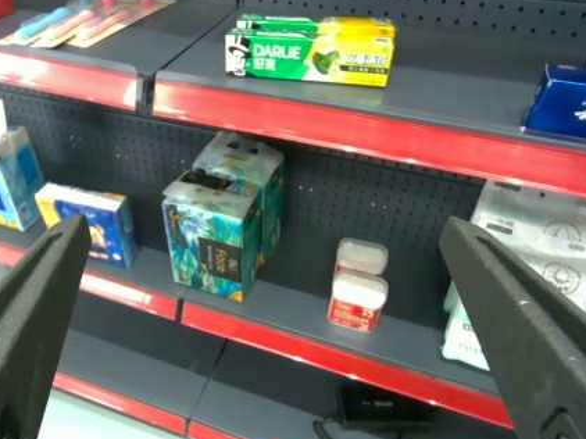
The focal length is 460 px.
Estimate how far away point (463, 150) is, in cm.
44.5
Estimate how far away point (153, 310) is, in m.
0.78
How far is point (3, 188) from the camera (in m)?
0.80
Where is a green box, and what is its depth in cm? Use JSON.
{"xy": [211, 206], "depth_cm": 66.7}
